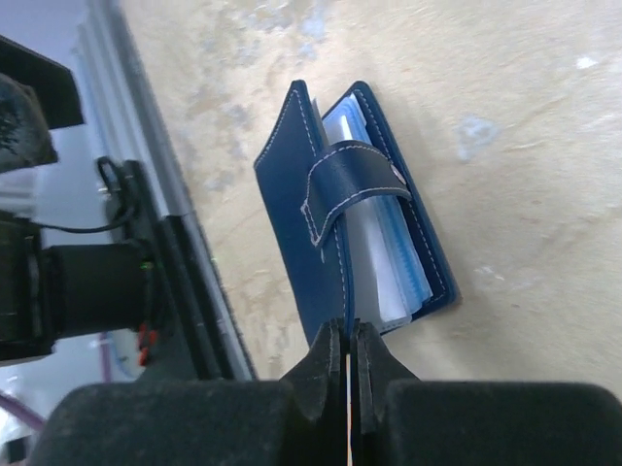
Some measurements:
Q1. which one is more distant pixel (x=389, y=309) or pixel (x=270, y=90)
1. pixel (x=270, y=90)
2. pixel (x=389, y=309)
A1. 1

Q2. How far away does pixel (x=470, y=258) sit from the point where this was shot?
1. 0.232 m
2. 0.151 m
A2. 2

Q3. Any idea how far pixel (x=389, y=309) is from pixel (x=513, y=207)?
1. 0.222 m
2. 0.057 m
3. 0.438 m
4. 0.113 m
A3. 2

